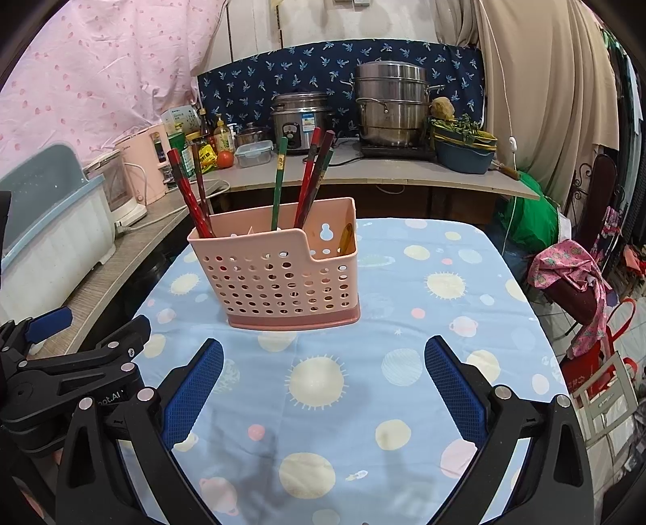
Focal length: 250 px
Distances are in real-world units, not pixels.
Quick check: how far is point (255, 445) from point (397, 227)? about 45.0 centimetres
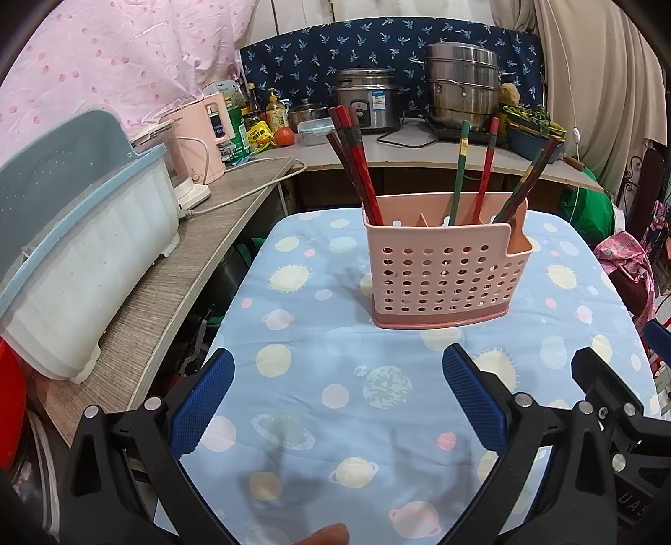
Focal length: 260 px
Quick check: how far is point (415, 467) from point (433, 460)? about 1.8 centimetres
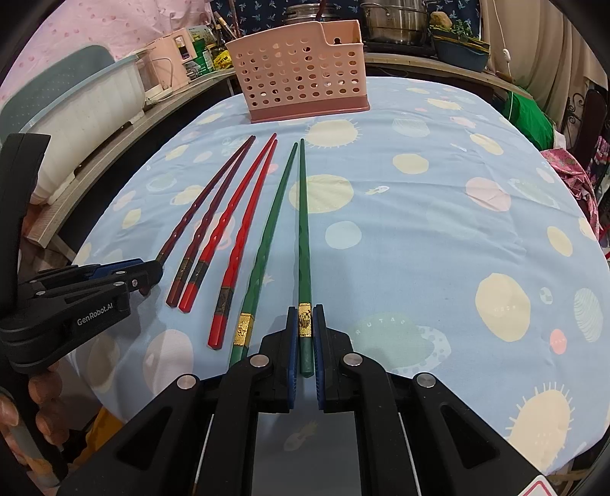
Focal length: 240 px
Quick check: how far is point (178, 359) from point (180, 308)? about 3.5 centimetres
